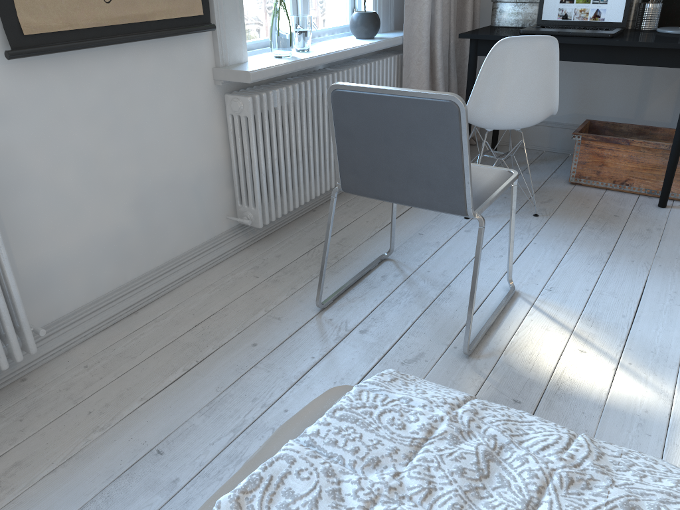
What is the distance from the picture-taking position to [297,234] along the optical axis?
268 cm

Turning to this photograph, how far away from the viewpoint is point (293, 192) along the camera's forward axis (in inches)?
104

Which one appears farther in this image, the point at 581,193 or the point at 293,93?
the point at 581,193

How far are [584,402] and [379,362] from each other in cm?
59

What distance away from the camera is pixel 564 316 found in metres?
2.03

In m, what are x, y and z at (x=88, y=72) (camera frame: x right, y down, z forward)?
(-0.77, -0.59, 1.80)

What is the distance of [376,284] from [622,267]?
0.99m

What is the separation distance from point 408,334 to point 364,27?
1688 millimetres

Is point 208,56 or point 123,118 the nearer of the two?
point 123,118

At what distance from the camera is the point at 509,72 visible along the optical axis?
247 cm

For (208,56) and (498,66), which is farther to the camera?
(498,66)

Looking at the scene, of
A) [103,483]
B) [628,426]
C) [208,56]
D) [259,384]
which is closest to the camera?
[103,483]

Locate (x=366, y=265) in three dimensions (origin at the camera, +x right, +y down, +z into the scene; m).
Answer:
(0.11, 0.00, 2.40)

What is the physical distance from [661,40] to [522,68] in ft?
2.37

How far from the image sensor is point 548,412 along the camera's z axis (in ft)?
5.25

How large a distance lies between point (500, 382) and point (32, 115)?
61.0 inches

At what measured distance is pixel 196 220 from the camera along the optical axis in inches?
92.2

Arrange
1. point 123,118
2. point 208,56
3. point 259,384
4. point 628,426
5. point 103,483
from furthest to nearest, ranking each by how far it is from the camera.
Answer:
point 208,56, point 123,118, point 259,384, point 628,426, point 103,483

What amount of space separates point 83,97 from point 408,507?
1657mm

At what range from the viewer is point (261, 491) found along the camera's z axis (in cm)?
63

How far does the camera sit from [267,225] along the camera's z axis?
2689mm

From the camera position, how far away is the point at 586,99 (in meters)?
3.55

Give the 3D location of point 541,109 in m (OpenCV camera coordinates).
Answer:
(0.88, -0.69, 2.58)
